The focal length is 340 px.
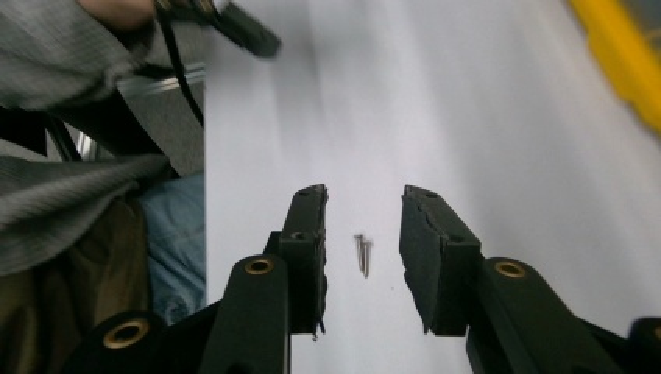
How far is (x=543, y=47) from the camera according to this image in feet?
0.866

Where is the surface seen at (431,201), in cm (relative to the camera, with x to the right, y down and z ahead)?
(2.8, 0.4, 9.3)

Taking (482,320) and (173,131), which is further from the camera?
(173,131)

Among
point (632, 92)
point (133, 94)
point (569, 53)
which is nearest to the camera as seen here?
point (632, 92)

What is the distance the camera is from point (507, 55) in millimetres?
269

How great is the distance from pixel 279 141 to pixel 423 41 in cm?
15.1

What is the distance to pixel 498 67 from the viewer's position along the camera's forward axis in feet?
0.873

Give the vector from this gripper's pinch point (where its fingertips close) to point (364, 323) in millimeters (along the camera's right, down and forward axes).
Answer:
(13, 81, 105)

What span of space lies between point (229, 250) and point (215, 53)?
20.6 cm

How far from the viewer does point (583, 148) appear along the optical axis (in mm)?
227

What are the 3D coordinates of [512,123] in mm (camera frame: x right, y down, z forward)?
(133, -46, 246)

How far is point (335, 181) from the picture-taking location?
0.260 m

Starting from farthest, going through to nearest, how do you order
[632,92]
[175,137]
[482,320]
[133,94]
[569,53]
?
[133,94], [175,137], [569,53], [632,92], [482,320]

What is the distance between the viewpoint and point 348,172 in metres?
0.260

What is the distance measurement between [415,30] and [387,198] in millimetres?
160

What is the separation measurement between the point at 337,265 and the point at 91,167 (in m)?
0.346

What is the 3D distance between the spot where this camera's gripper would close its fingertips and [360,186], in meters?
0.142

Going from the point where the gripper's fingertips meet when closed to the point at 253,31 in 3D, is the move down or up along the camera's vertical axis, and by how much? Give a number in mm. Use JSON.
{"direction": "up", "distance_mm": 100}

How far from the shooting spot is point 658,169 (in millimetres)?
212

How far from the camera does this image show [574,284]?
0.199 meters

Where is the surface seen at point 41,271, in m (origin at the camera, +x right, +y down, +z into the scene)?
(-0.265, 0.078, 0.309)

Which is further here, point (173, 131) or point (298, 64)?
point (173, 131)

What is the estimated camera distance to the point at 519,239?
0.706 ft

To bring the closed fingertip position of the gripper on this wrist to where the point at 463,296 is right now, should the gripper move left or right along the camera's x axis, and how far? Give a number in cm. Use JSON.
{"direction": "right", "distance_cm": 2.1}

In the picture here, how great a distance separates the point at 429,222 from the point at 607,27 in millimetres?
250

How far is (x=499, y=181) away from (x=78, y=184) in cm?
38.8

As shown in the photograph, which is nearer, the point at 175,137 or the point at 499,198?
the point at 499,198
